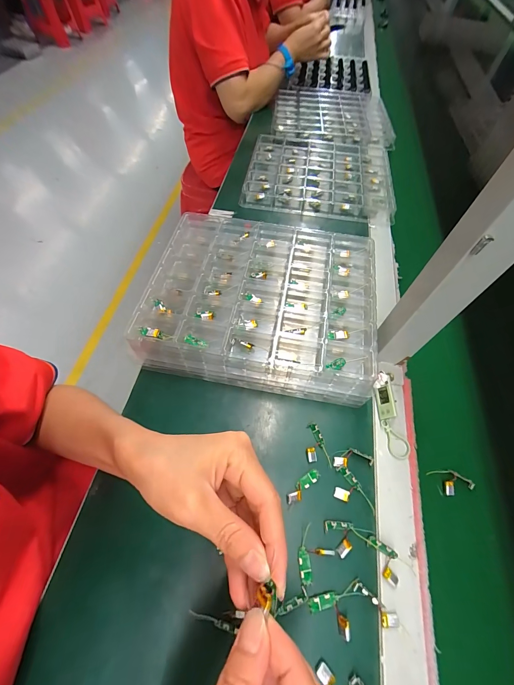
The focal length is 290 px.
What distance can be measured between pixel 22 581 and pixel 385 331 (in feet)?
1.47

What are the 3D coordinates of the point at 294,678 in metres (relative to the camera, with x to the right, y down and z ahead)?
(0.018, 0.157, 0.140)

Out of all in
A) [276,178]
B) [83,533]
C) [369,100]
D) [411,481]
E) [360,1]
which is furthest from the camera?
[360,1]

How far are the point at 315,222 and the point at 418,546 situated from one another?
50.9 centimetres

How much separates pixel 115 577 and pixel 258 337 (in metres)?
0.28

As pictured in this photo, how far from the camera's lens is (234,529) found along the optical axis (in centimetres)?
17.4

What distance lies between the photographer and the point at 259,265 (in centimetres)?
42.0

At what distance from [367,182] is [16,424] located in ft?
2.21

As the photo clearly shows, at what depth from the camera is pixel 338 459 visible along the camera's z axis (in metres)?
0.33

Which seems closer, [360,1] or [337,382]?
[337,382]

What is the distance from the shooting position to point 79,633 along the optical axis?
10.25 inches

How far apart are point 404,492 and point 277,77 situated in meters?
0.98

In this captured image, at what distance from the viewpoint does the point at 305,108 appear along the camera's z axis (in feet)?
2.34

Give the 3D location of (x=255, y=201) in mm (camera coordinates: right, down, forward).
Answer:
(-1, -274, 558)

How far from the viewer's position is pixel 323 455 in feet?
1.09

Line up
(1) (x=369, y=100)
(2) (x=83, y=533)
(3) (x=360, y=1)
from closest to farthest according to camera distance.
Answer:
(2) (x=83, y=533)
(1) (x=369, y=100)
(3) (x=360, y=1)

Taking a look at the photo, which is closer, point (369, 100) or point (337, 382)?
point (337, 382)

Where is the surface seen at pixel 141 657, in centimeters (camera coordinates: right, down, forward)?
(-9.7, 26.4, 25.3)

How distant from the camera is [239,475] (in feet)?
0.61

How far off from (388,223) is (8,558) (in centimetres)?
67.5

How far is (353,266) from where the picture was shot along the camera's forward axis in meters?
0.43

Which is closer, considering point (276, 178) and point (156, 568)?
point (156, 568)

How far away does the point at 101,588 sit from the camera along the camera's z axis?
0.28m
